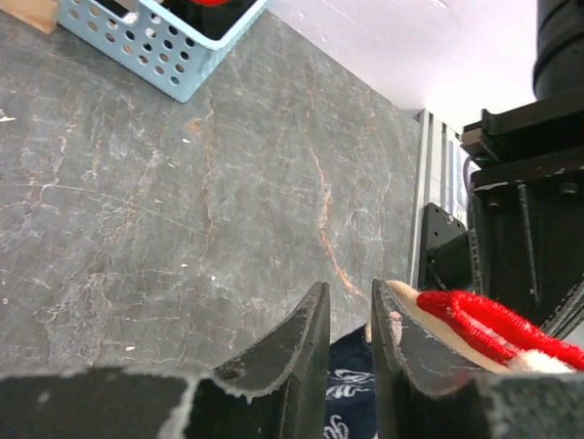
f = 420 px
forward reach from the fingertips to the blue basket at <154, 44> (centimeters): 26.6
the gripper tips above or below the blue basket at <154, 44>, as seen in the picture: below
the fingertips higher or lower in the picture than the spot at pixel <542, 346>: higher
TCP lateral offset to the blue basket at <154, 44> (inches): 6.4 left
